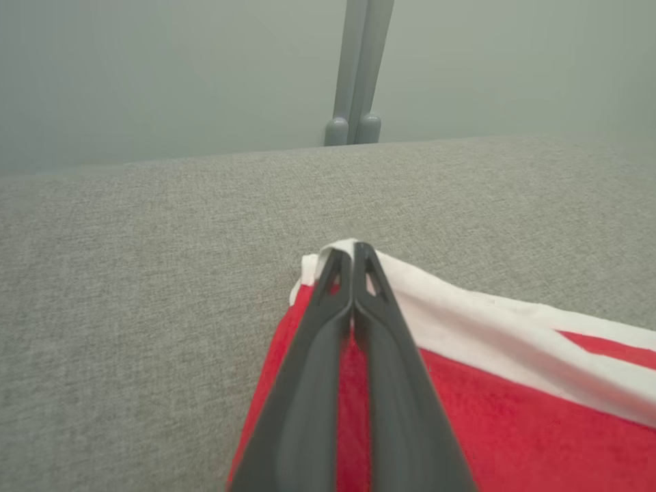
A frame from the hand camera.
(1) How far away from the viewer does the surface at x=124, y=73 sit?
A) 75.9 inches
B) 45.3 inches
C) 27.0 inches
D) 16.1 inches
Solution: D
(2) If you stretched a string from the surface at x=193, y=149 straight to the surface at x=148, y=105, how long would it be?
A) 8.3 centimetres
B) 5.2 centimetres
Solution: A
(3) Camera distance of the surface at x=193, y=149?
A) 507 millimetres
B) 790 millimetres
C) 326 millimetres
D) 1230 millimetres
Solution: A
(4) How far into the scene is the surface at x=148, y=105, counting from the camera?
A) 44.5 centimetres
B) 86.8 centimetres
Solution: A
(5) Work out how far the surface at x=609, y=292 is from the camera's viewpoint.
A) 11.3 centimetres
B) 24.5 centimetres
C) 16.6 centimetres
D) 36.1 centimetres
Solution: C
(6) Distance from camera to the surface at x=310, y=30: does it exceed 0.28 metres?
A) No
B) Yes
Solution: B
